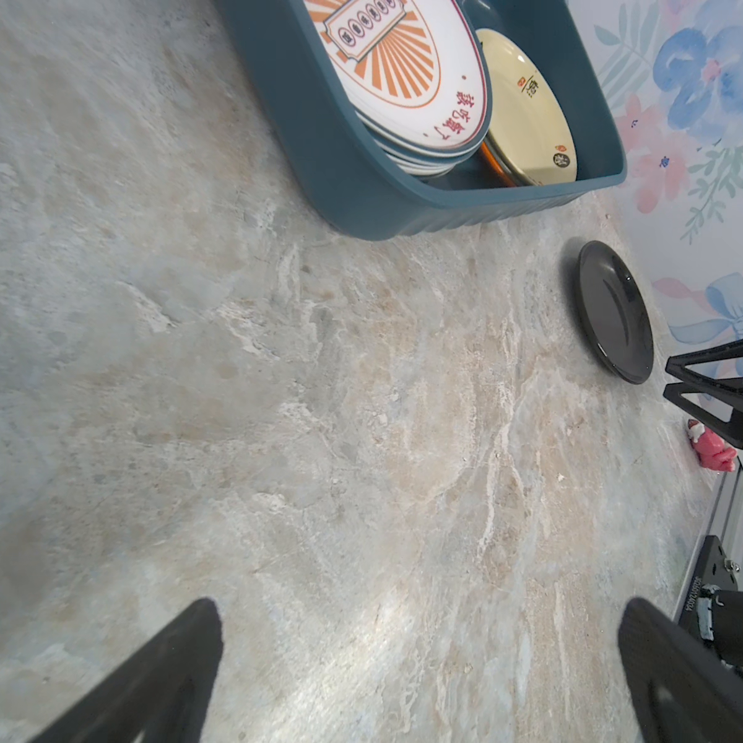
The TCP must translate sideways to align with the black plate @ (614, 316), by 205 mm to the right.
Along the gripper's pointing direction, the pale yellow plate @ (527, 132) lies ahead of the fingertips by 402 mm.
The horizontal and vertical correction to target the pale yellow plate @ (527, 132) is 100 mm to the right and 106 mm up.
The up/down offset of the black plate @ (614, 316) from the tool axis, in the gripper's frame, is 59 mm down.
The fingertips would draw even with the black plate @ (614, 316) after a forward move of 369 mm.
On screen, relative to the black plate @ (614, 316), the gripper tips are lower.
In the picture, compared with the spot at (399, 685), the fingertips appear higher.
